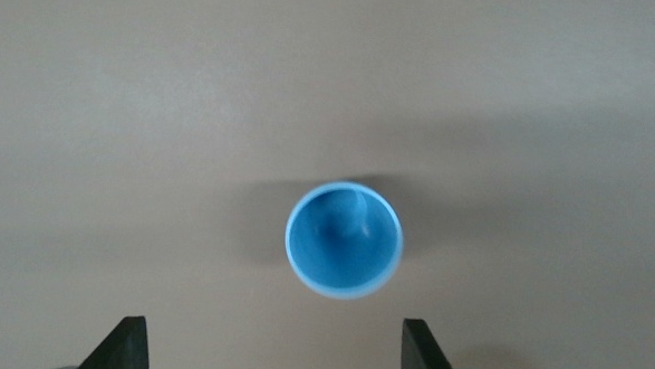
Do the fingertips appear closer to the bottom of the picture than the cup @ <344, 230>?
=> yes
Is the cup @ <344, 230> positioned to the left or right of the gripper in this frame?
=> right
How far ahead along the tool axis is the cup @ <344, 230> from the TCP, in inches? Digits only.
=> 9.4
